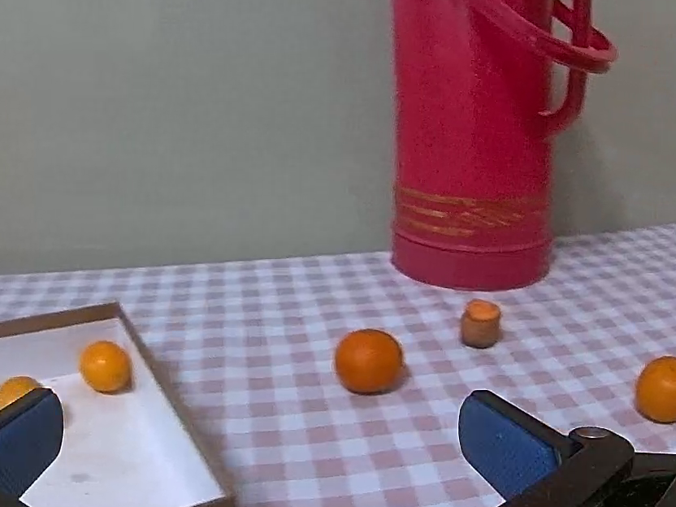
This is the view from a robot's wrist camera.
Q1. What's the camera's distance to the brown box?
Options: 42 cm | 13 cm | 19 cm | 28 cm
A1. 28 cm

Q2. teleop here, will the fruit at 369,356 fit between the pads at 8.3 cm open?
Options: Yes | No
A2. Yes

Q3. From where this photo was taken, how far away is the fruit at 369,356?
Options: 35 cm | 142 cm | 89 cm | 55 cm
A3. 35 cm

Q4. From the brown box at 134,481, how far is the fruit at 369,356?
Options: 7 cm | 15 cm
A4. 15 cm

